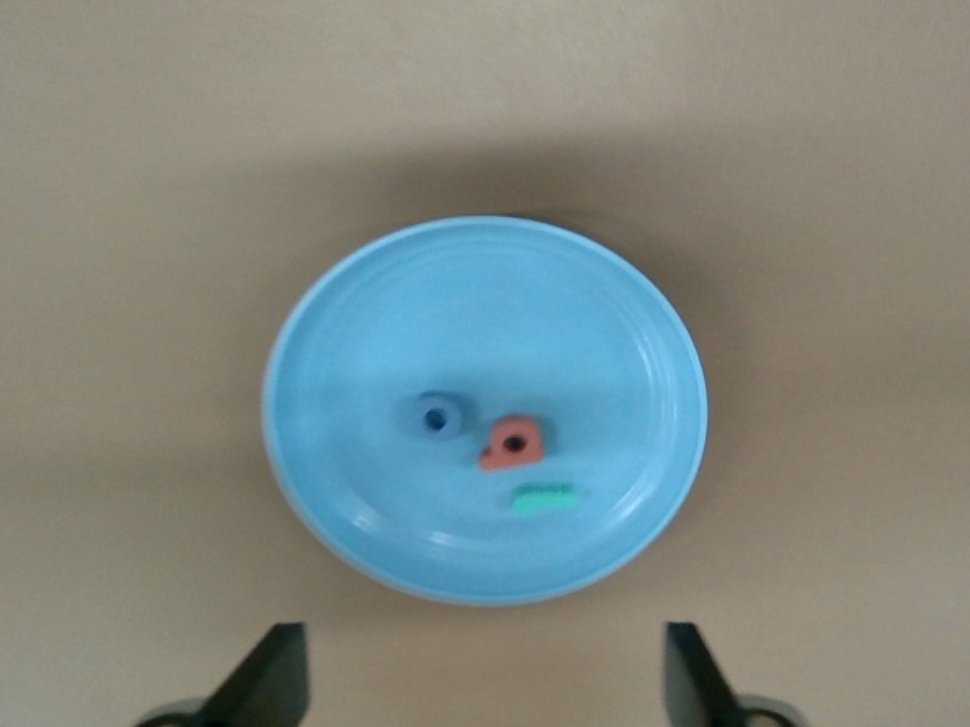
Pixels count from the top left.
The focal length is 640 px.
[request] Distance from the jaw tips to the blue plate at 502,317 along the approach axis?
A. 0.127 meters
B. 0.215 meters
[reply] A.
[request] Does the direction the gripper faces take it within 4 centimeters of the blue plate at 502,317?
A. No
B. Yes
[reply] A.
